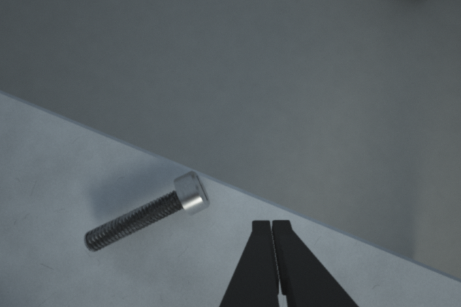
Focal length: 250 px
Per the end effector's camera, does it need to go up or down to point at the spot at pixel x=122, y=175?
Judging by the wrist camera, the tool tip reaches alignment with the spot at pixel x=122, y=175 by moving up.

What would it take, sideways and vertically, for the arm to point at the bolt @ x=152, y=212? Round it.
The sideways and vertical offset from the gripper's axis to the bolt @ x=152, y=212 is 6 centimetres to the left and 0 centimetres up.

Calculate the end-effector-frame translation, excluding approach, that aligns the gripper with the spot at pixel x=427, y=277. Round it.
The lateral and vertical move bringing the gripper in line with the spot at pixel x=427, y=277 is 9 centimetres to the right and 4 centimetres down.

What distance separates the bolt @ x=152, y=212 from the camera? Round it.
The scene depth at the bolt @ x=152, y=212 is 13 centimetres.

